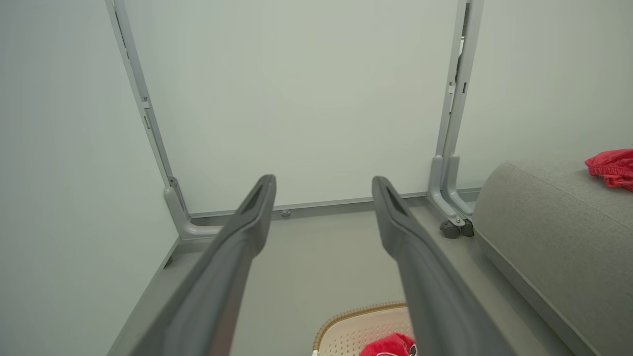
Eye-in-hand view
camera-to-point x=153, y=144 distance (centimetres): 67.1
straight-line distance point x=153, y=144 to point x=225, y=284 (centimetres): 75.2
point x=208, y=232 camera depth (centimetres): 78.1
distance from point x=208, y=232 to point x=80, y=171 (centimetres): 41.1
